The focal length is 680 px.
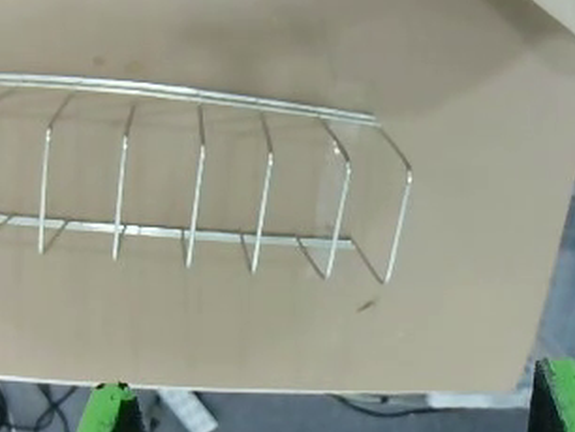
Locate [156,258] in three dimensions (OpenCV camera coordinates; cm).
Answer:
(-8.5, 2.7, 44.1)

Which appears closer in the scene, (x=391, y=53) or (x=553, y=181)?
(x=391, y=53)

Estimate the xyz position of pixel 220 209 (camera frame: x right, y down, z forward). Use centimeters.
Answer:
(-4.3, -0.4, 43.7)

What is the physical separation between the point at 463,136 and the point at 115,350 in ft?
0.910

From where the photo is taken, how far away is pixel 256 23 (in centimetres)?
40.4

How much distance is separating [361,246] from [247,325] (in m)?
0.095

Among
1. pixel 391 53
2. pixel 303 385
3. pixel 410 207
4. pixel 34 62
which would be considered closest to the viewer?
pixel 34 62

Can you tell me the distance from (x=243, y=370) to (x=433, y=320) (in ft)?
0.465

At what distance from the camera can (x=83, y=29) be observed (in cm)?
39.0

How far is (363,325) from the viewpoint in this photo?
0.479 metres

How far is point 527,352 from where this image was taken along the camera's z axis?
50.8cm

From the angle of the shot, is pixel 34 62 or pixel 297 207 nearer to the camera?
pixel 34 62

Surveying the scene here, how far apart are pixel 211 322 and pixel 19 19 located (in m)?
0.234

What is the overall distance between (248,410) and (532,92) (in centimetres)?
123.5

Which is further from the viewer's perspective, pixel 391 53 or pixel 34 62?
pixel 391 53

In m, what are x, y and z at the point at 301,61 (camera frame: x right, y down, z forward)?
(0.008, -0.096, 0.415)

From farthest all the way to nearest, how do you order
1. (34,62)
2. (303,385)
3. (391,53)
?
(303,385)
(391,53)
(34,62)

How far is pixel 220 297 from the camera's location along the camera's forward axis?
456 millimetres

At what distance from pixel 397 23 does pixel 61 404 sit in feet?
4.284

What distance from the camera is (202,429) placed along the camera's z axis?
1.507 meters

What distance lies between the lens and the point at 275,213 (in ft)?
1.453

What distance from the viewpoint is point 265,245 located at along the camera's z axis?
0.448m

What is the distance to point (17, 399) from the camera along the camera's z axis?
1428 millimetres
